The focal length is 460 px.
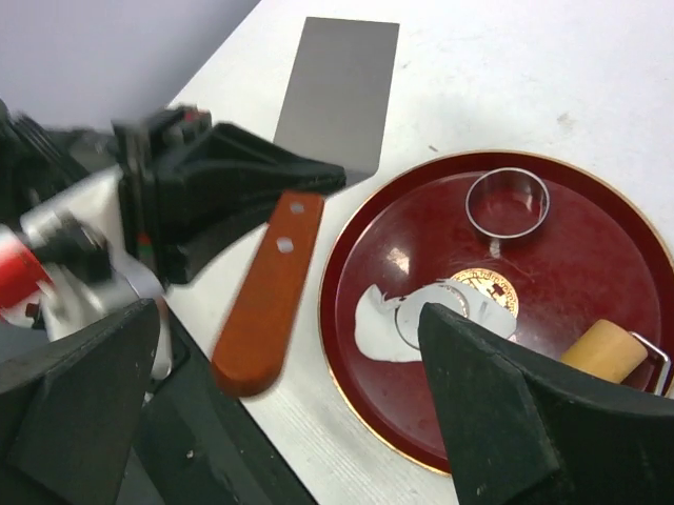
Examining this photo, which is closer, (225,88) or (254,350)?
(254,350)

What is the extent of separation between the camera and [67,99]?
0.629m

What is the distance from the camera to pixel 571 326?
16.23 inches

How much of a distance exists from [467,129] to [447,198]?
0.084m

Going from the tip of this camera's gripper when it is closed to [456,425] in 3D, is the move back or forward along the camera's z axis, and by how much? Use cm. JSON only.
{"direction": "back", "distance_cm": 3.2}

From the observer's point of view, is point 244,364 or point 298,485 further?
point 298,485

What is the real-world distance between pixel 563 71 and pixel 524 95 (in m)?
0.044

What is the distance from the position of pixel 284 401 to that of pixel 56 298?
36.5 cm

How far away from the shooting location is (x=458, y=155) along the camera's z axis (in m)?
0.480

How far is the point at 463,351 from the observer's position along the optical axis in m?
0.111

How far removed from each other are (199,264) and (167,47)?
24.10 inches

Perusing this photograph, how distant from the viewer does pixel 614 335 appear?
36.7 cm

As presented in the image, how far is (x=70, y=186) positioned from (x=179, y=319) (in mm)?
376

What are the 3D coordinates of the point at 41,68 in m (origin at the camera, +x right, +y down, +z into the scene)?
(-0.400, -0.250, 0.581)

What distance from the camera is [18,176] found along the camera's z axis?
20.1cm

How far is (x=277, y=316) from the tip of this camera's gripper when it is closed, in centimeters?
1.2

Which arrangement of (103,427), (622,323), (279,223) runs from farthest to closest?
(622,323) → (279,223) → (103,427)

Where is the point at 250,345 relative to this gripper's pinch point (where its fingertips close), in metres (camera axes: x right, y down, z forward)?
(-0.013, 0.013, 0.003)

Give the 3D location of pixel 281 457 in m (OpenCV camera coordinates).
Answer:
(-0.057, 0.207, 0.458)

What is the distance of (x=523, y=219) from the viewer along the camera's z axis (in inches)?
17.81

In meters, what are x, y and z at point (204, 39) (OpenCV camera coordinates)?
(-0.217, -0.349, 0.728)

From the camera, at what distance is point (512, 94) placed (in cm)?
50.6

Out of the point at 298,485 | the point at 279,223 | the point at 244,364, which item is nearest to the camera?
the point at 244,364

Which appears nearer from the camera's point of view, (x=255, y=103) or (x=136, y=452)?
(x=136, y=452)

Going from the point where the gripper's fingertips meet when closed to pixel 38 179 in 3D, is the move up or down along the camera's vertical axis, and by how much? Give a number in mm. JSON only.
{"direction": "up", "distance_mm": 53}

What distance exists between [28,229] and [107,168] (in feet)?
0.237

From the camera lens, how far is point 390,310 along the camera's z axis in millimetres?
464
